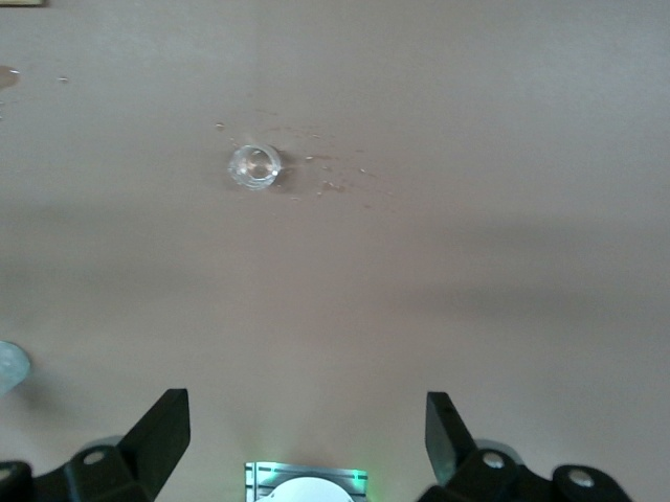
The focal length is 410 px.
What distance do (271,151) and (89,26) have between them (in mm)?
245

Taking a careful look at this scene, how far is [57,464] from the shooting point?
0.66m

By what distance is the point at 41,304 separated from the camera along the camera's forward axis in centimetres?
57.0

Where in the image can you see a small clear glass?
(253, 166)

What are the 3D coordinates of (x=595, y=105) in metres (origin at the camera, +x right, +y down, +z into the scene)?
(0.296, -0.170, 0.461)

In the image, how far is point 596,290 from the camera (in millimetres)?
533

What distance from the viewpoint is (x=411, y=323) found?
1.830 ft

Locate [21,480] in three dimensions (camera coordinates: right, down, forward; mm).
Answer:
(-74, 53, 94)

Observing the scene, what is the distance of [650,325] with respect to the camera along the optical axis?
0.55 meters

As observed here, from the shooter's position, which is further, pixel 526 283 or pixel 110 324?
pixel 110 324

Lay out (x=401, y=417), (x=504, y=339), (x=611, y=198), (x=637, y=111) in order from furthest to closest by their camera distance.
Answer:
(x=401, y=417) → (x=504, y=339) → (x=611, y=198) → (x=637, y=111)

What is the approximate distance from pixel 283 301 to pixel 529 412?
0.40m

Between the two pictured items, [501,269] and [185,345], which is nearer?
[501,269]

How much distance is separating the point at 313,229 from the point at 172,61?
0.26 m

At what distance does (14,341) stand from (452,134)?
678 millimetres

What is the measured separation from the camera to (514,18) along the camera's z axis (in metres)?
0.44

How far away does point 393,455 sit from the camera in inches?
24.92

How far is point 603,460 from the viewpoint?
622mm
